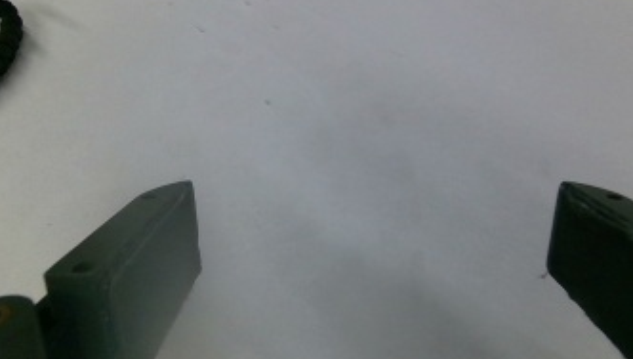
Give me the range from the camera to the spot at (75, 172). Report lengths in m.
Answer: 0.157 m.
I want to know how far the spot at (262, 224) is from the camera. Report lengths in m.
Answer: 0.148 m.
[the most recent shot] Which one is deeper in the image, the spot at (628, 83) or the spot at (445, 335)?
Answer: The spot at (628, 83).
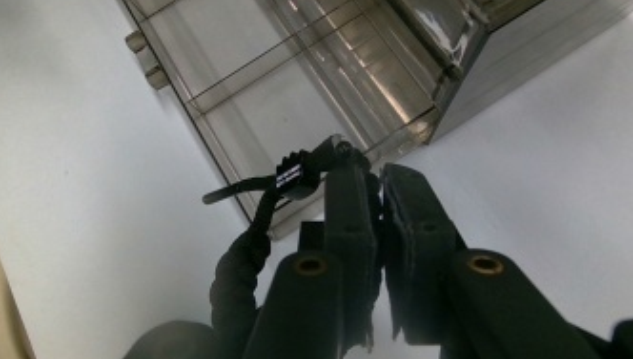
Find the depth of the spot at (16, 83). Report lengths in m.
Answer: 0.242 m.
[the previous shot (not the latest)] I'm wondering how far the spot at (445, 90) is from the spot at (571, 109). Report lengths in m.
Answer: 0.055 m.
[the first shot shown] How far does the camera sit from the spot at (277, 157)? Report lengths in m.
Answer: 0.160 m.
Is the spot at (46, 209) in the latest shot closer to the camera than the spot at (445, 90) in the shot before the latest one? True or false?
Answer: False.
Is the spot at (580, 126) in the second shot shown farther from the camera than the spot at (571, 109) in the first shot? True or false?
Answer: True.
